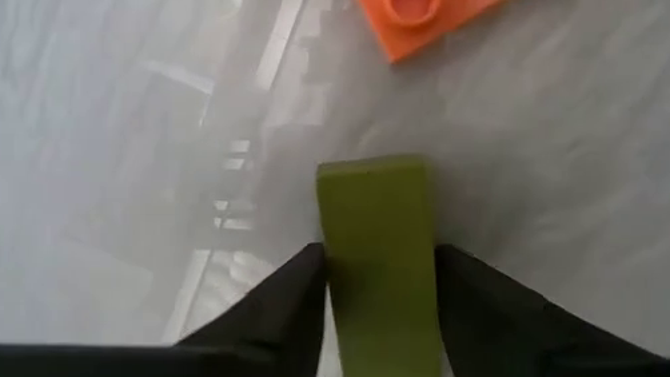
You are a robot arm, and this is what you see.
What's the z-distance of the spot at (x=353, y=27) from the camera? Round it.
Its depth is about 8 centimeters.
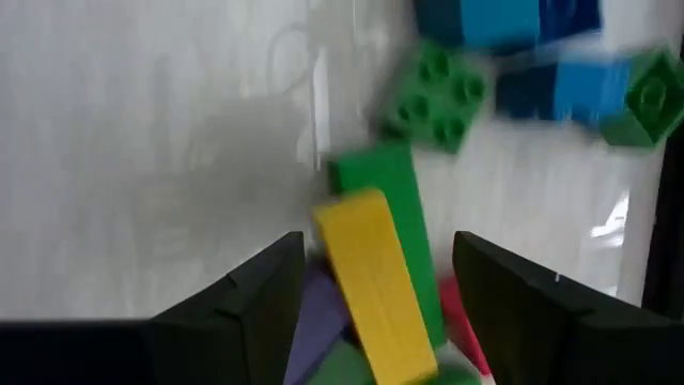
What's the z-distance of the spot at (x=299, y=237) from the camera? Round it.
Its depth is about 10 centimeters.
